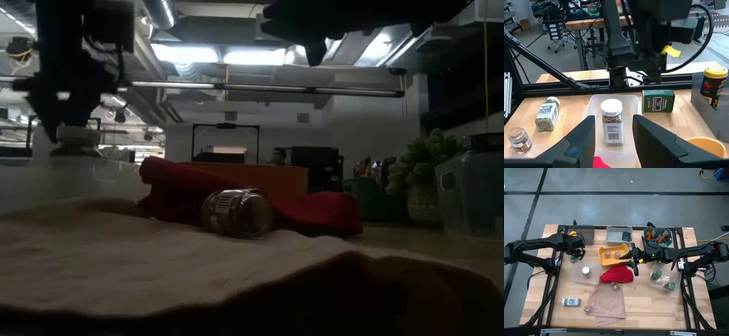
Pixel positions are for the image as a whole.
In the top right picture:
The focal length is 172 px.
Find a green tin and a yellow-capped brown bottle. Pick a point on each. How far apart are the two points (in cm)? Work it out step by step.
Green tin: pixel (658, 100), depth ≈ 46.6 cm
Yellow-capped brown bottle: pixel (712, 86), depth ≈ 42.5 cm
Gap across the image ≈ 12.8 cm
Depth gap = 46.6 - 42.5 = 4.1 cm
Distance = √(gap across the image² + depth gap²) = √(12.8² + 4.1²) = 13.4 cm
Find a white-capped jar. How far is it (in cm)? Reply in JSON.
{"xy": [612, 121], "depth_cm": 35.9}
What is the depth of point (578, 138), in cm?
7.3
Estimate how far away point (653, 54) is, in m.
0.317
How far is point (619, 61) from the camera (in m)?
0.515
